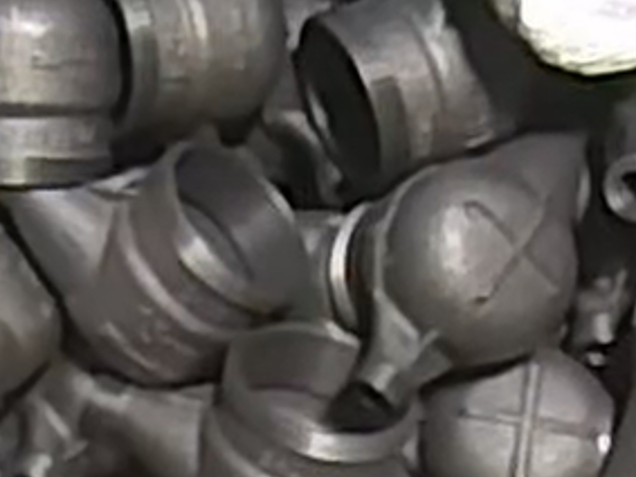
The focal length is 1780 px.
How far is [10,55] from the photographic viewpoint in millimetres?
677

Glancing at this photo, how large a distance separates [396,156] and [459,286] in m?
0.062

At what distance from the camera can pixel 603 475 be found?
0.729 metres

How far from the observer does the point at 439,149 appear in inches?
28.45

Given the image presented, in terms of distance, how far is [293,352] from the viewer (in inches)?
28.19

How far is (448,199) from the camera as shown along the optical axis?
0.698m

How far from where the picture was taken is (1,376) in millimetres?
714

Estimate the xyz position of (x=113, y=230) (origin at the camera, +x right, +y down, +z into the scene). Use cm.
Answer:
(-8.0, -0.3, 69.8)

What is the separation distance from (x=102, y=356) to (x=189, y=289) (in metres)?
0.061

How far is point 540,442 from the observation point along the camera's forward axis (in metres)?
0.736

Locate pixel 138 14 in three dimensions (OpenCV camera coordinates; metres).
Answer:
(-0.071, -0.089, 0.703)

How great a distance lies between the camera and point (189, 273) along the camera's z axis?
0.687 m

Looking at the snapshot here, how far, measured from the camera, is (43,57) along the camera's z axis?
0.680 m

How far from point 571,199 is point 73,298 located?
20.6 cm

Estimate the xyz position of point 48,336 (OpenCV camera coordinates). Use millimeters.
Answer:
(-109, 40, 720)

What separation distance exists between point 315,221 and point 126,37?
0.127 meters

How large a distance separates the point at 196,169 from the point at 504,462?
0.568 feet

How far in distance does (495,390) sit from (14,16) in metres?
0.246
